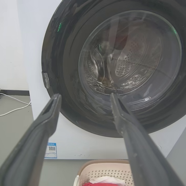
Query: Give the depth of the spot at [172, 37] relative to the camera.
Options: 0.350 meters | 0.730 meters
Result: 0.350 meters
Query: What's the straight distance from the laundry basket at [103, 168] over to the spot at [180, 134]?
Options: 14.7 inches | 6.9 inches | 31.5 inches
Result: 14.7 inches
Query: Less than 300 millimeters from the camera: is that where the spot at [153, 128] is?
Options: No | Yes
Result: No
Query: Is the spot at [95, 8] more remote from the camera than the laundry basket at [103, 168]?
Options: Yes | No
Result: No
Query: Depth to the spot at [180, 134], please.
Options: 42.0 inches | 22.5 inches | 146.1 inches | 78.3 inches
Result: 22.5 inches
